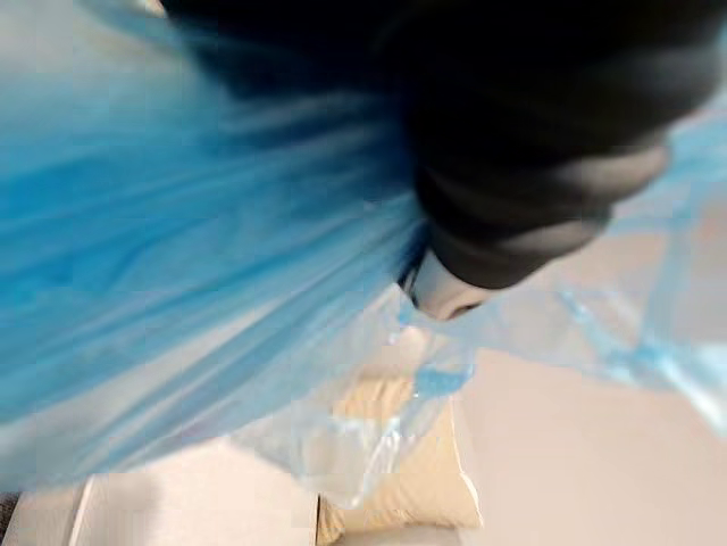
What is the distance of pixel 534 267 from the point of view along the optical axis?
0.209 feet

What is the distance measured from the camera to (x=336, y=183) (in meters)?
0.078

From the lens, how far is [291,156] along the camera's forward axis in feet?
0.237

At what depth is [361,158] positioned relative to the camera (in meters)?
0.074

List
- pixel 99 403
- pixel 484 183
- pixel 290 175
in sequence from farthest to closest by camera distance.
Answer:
pixel 99 403, pixel 290 175, pixel 484 183

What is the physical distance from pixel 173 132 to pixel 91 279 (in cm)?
4.0

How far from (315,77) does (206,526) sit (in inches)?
21.89

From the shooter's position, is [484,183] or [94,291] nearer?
[484,183]

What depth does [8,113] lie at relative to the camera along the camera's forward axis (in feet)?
0.201

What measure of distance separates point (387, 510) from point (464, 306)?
2.811 ft

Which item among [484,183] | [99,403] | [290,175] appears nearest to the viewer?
[484,183]

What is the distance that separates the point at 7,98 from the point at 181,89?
3.1 centimetres

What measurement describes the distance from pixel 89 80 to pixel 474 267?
7.9 centimetres

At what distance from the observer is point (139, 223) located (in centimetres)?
7.6

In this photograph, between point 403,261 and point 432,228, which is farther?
point 403,261

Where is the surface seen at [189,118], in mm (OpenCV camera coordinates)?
(-35, -31, 66)

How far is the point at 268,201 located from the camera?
0.079 meters

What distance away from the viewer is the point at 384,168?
7.7cm

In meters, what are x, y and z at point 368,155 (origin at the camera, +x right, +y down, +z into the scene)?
(-0.001, -0.027, 0.074)

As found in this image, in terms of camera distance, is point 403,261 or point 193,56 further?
point 403,261

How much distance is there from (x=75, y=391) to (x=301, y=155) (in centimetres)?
9.3

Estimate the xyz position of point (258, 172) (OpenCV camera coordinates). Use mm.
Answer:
(-25, -24, 75)

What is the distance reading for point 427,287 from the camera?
9.1 centimetres
